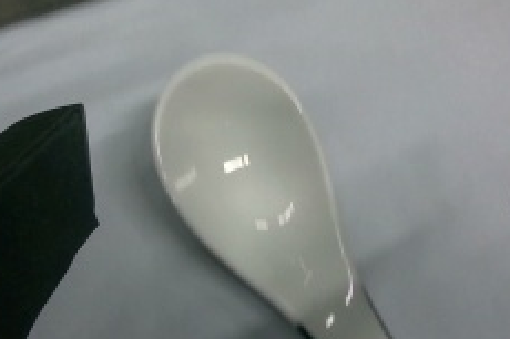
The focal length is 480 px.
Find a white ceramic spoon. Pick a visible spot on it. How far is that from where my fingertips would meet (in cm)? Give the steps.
Where the fingertips would meet: at (300, 143), depth ≈ 11.4 cm
White ceramic spoon: at (238, 151), depth ≈ 12.8 cm
Forward = object depth − fingertip depth = 12.8 − 11.4 = 1.4 cm
Right of the fingertips ≈ -1.5 cm
Down from the fingertips ≈ 0.3 cm
Straight-line distance = √(forward² + right² + down²) = √(1.4² + (-1.5)² + 0.3²) = 2.1 cm
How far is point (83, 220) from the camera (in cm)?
9.1
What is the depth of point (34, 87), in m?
0.140
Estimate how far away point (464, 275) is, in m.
0.132
